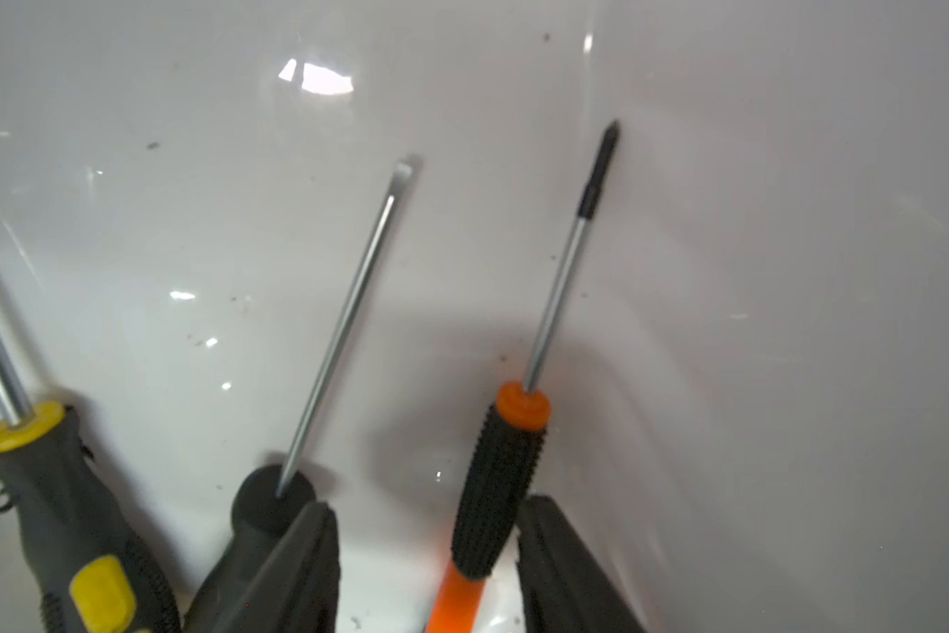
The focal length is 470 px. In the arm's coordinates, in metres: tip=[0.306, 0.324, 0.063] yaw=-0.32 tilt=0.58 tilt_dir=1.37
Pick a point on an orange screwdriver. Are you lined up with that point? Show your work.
Orange screwdriver: pixel (494, 503)
Going straight down, the gripper lands at: (437, 484)
Error right in the picture ≈ 0.015 m
Error up in the picture ≈ 0.001 m
Picture right, in the arm's axes = (cos(yaw), sin(yaw)) = (cos(-0.32), sin(-0.32)) = (0.949, -0.315)
Picture up, in the arm's axes = (-sin(yaw), cos(yaw)) = (0.315, 0.949)
Move = error right × picture right + error up × picture up = 0.015 × (0.949, -0.315) + 0.001 × (0.315, 0.949) = (0.015, -0.004) m
Goal = tip + move = (0.306, 0.324) + (0.015, -0.004) = (0.321, 0.320) m
Length of the move = √(0.015² + (-0.004)²) = 0.016 m
Lined up (within 0.02 m)? 0.016 < 0.02, so yes
